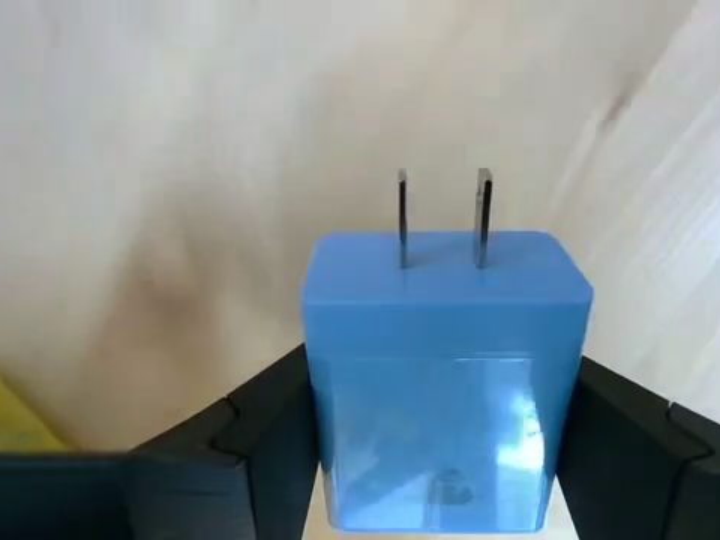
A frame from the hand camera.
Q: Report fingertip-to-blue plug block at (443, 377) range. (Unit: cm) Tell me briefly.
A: 3.1 cm in a straight line.
